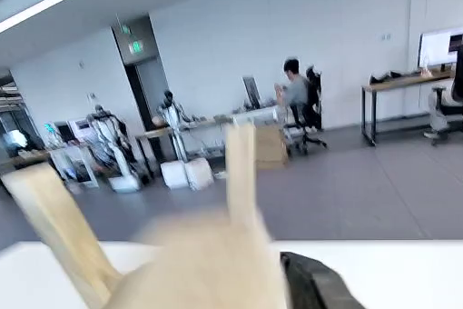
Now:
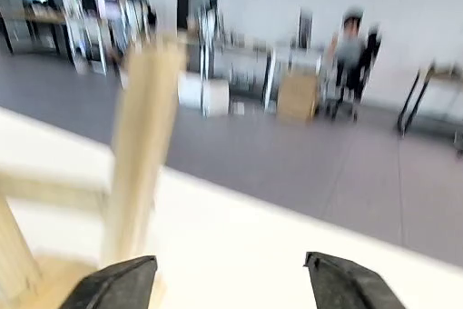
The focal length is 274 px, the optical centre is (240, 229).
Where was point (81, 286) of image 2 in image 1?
on the gripper
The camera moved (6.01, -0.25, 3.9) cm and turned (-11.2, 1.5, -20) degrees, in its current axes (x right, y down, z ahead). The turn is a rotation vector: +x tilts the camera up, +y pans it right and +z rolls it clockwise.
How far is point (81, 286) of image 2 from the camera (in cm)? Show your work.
Same point in image 1: it moves with the camera, so can't triangulate
Depth ≈ 7.0 cm
